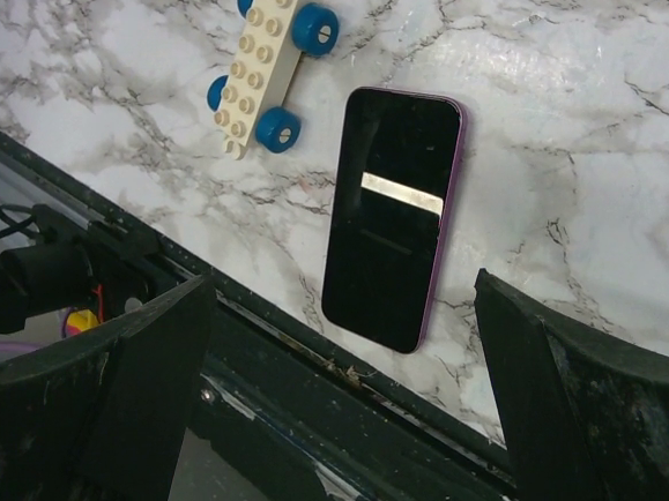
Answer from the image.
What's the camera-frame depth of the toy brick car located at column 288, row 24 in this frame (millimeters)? ~251 mm
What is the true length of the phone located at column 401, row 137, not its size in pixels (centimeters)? ~14.5 cm
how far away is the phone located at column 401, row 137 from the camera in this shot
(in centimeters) ~24.5 cm
